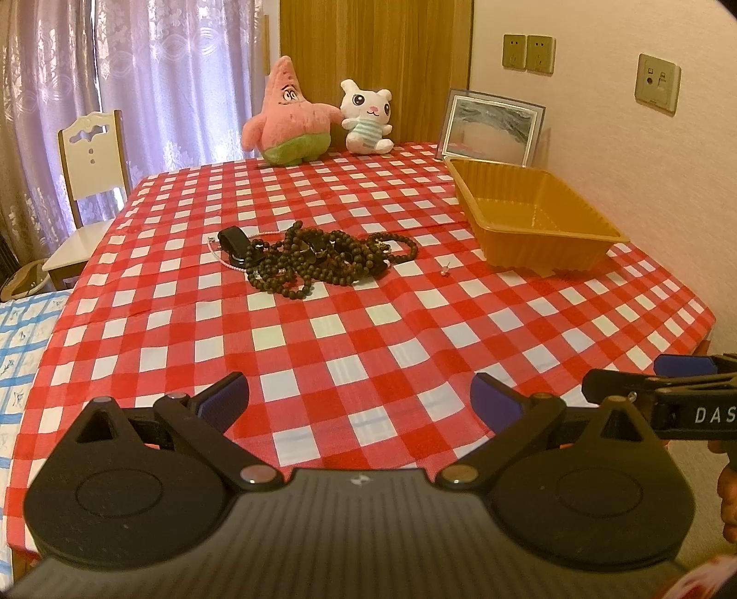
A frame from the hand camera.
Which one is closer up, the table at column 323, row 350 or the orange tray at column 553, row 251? The table
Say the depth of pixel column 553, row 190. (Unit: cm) ~49.0 centimeters
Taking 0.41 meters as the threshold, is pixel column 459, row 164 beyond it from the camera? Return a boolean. True
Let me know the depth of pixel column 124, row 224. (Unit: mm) ~463 millimeters
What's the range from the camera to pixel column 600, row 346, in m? ~0.269 meters
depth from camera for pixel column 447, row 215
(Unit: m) ~0.489 meters
